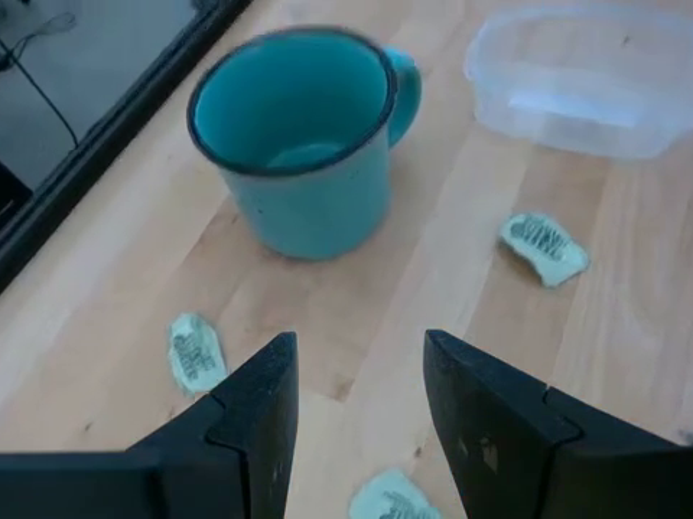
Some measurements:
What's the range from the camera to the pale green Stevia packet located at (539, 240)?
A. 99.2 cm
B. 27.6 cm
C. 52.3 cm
B
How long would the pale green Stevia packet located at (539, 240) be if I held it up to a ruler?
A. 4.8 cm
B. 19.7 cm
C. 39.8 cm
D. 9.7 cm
A
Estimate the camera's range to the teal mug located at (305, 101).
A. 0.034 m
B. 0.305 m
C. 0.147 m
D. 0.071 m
B
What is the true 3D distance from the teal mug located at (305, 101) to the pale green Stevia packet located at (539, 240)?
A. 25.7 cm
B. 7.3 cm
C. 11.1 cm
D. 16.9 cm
D
